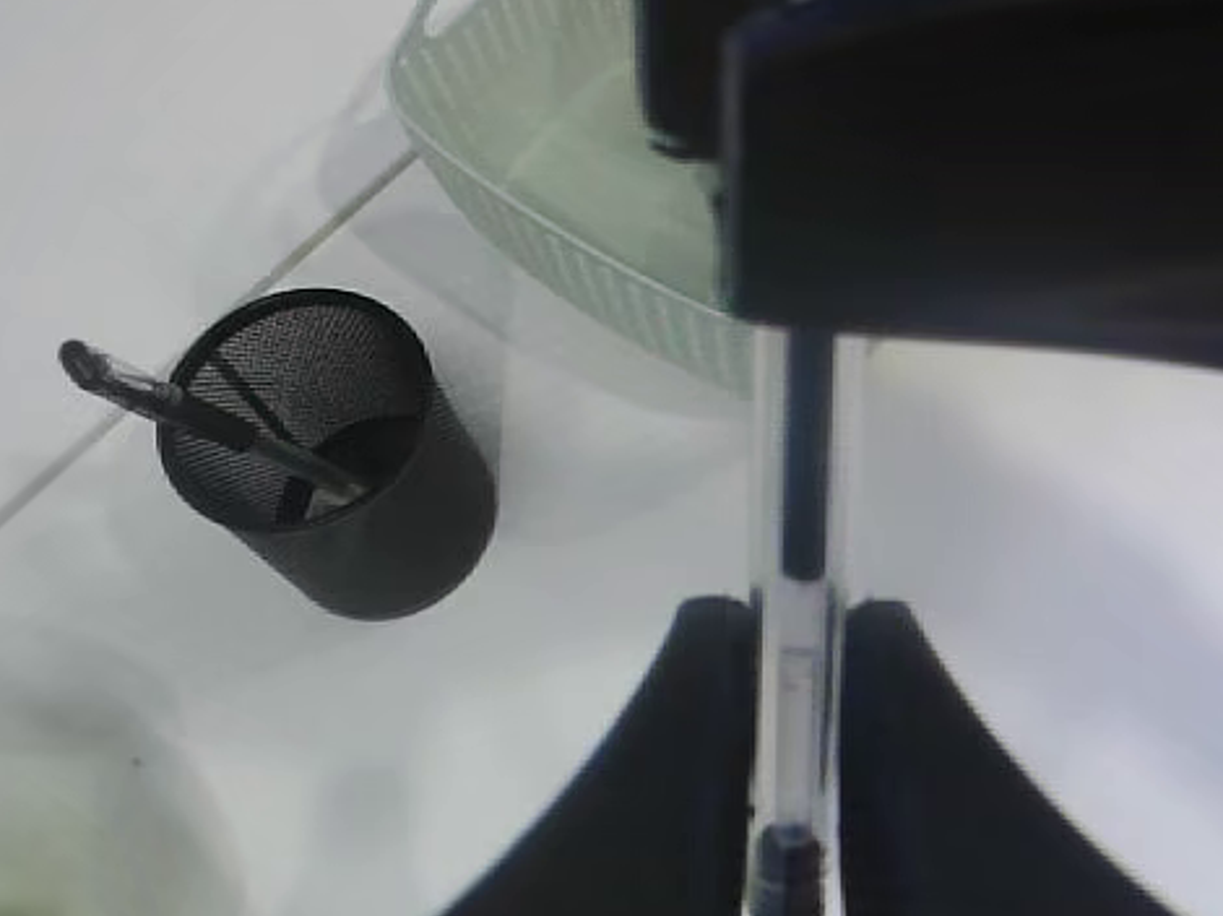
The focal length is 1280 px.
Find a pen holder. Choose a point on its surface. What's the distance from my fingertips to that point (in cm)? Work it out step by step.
Where the fingertips would meet: pixel (795, 695), depth ~ 12.0 cm
Pen holder: pixel (321, 368), depth ~ 45.1 cm
Forward = object depth - fingertip depth = 45.1 - 12.0 = 33.1 cm
Right of the fingertips ~ -16.1 cm
Down from the fingertips ~ -2.8 cm
Distance = sqrt(forward**2 + right**2 + down**2) = sqrt(33.1**2 + (-16.1)**2 + (-2.8)**2) = 36.9 cm
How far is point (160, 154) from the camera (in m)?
0.56
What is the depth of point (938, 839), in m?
0.08
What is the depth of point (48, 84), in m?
0.58
